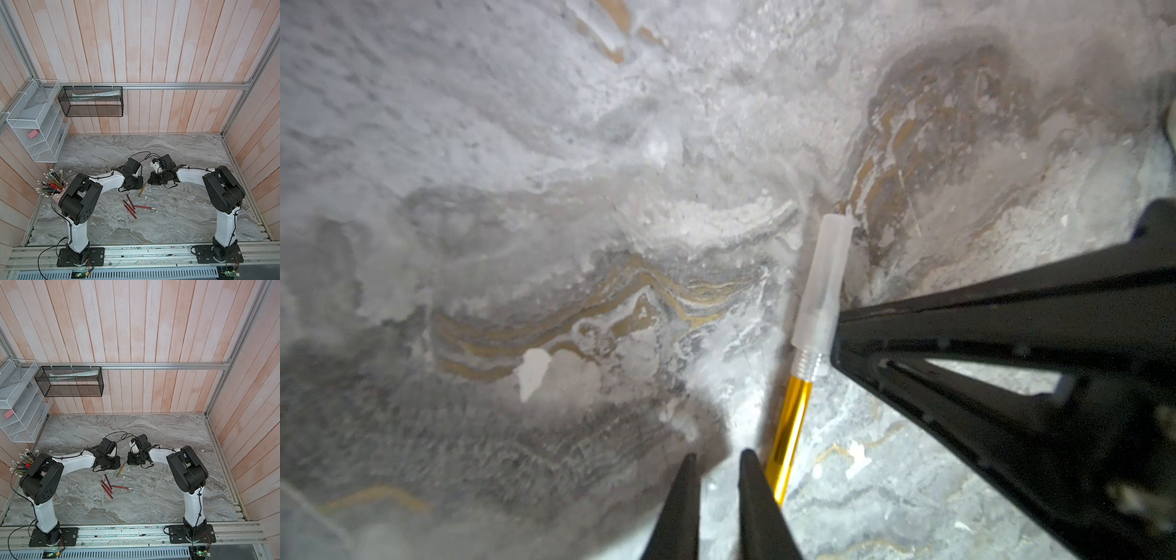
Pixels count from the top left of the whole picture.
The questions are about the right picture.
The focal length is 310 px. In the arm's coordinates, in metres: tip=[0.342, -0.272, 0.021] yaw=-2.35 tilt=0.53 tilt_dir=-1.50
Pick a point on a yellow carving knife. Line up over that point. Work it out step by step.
Yellow carving knife: at (789, 437)
Spot straight below the gripper: (715, 455)
Error right in the image: about 0.025 m
Error up in the image: about 0.003 m
Image right, in the arm's axes = (cos(yaw), sin(yaw)) = (cos(-2.35), sin(-2.35)) = (-0.703, -0.711)
Image up, in the arm's axes = (-sin(yaw), cos(yaw)) = (0.711, -0.703)
Move = error right * image right + error up * image up = 0.025 * (-0.703, -0.711) + 0.003 * (0.711, -0.703) = (-0.015, -0.020) m
Target = tip + move = (0.342, -0.272) + (-0.015, -0.020) = (0.327, -0.292) m
Length of the move = sqrt((-0.015)^2 + (-0.020)^2) = 0.025 m
Lined up before the move (within 0.02 m)? 0.025 >= 0.02, so no
